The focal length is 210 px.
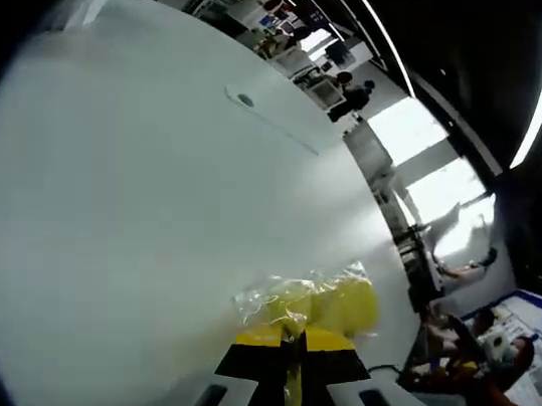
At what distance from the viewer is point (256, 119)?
351 millimetres

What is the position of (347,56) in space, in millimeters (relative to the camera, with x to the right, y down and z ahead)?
(1045, -2238, 2492)

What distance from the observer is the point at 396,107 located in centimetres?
382.6

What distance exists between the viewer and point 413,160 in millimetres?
3507

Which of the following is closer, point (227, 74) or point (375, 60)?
point (227, 74)

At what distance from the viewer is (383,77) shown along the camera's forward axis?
13.356 ft

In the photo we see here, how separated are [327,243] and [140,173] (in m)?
0.27

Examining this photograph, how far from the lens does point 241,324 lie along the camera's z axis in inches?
5.77

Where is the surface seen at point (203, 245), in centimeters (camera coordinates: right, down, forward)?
(-5.5, 3.4, 16.5)

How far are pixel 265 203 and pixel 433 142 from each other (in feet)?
15.00

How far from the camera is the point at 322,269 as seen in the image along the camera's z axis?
268mm

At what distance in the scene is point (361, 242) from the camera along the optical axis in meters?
0.43

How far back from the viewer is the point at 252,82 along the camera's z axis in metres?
0.44

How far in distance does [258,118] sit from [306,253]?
245mm

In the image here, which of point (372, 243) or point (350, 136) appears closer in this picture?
point (372, 243)

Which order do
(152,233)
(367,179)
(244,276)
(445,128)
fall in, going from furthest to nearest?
(445,128), (367,179), (244,276), (152,233)

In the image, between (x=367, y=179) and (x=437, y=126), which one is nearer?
(x=367, y=179)

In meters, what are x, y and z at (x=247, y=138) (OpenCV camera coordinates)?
(-0.034, -0.093, 0.297)

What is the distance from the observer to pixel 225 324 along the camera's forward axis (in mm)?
140

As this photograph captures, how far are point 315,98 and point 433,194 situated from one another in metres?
2.81

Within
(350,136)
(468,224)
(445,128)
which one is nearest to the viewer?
(350,136)

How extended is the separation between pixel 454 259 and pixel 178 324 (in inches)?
159.77

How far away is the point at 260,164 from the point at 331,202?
0.609 ft
